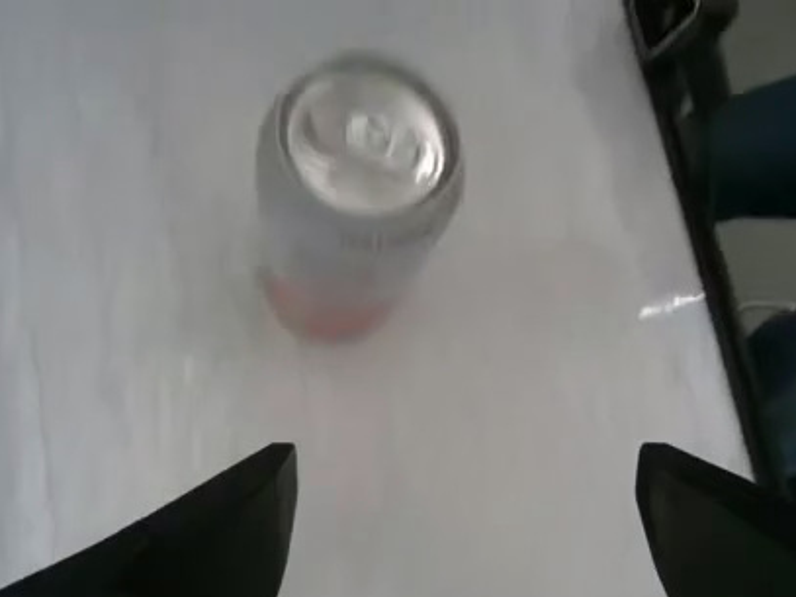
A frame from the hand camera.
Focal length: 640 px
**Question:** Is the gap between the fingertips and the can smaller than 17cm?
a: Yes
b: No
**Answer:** a

